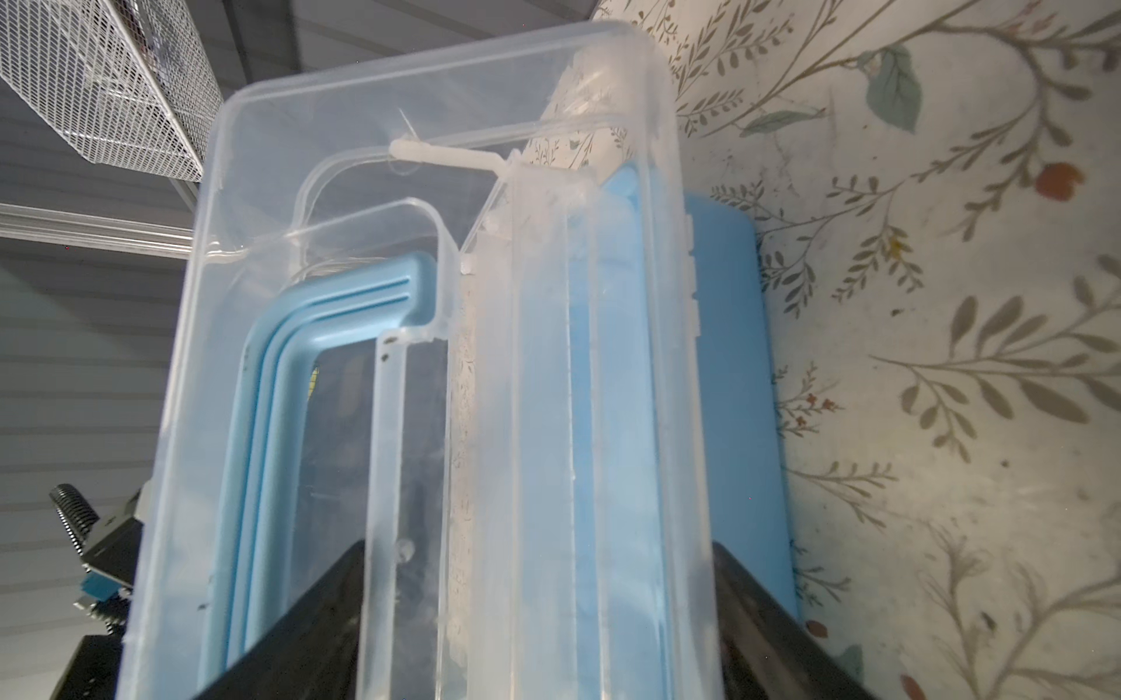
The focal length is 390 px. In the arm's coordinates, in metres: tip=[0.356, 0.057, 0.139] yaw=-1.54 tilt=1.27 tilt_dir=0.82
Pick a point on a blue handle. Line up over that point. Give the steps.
Blue handle: at (272, 425)
Spot straight below the gripper: (860, 525)
Error right in the image ≈ -0.033 m
Error up in the image ≈ 0.032 m
Image right, in the arm's axes = (cos(yaw), sin(yaw)) = (cos(-1.54), sin(-1.54)) = (0.031, -1.000)
Image up, in the arm's axes = (-sin(yaw), cos(yaw)) = (1.000, 0.031)
Move = error right × image right + error up × image up = -0.033 × (0.031, -1.000) + 0.032 × (1.000, 0.031) = (0.031, 0.034) m
Target = tip + move = (0.356, 0.057) + (0.031, 0.034) = (0.387, 0.091) m
Distance to move = √(0.031² + 0.034²) = 0.046 m
Lined up already (within 0.02 m)? 0.046 ≥ 0.02, so no
